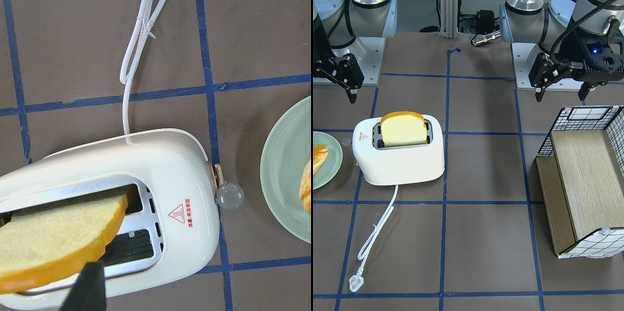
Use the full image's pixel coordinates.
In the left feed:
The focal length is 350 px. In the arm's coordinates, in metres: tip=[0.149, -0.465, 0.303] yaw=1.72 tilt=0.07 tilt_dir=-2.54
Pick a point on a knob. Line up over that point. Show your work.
Knob: at (230, 196)
Going straight down, the gripper lands at: (204, 201)
Gap right in the image ≈ 0.024 m
Gap up in the image ≈ 0.000 m
Image right, in the arm's axes = (cos(yaw), sin(yaw)) = (cos(1.72), sin(1.72)) = (-0.149, 0.989)
Image up, in the arm's axes = (-sin(yaw), cos(yaw)) = (-0.989, -0.149)
Move = gap right × image right + gap up × image up = 0.024 × (-0.149, 0.989) + 0.000 × (-0.989, -0.149) = (-0.004, 0.024) m
New position = tip + move = (0.149, -0.465) + (-0.004, 0.024) = (0.145, -0.441) m
Distance to move = √((-0.004)² + 0.024²) = 0.024 m
Lined up before the move (within 0.02 m)? 0.024 ≥ 0.02, so no
